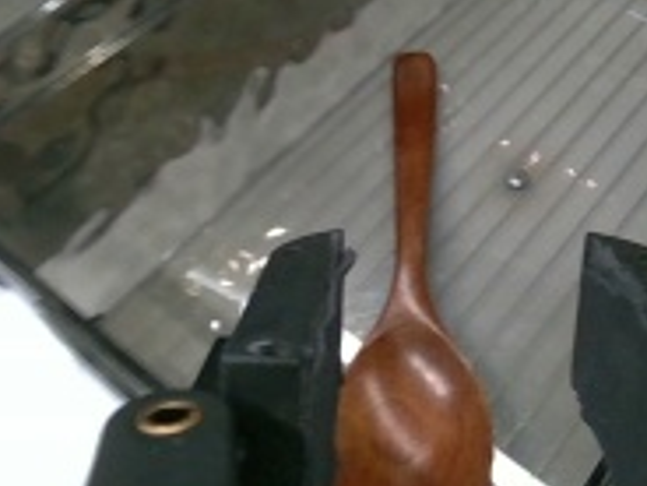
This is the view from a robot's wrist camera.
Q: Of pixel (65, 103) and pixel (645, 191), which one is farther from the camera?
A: pixel (645, 191)
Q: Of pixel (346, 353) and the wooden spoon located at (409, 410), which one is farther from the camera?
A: pixel (346, 353)
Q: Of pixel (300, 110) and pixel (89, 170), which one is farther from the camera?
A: pixel (300, 110)
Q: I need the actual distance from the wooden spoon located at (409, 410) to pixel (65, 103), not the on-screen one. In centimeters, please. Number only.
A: 11.3
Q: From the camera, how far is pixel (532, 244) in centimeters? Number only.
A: 22.7
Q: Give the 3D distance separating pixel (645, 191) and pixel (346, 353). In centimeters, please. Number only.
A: 10.7
